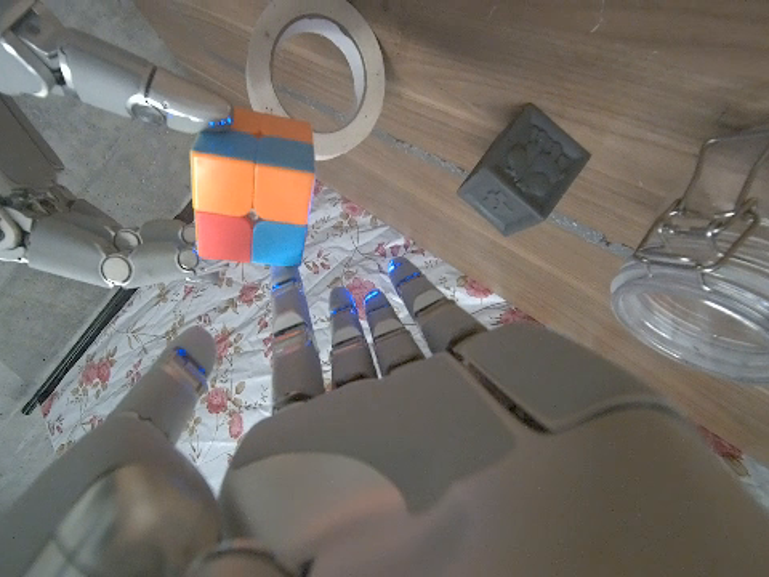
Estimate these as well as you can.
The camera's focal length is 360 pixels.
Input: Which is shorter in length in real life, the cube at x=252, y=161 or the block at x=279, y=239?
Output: the block
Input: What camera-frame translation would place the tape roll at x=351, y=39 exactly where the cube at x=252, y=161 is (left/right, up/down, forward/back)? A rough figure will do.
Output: left: 5 cm, down: 14 cm, back: 15 cm
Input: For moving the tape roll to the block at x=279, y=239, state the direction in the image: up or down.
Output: down
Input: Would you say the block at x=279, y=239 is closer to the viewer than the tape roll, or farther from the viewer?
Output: closer
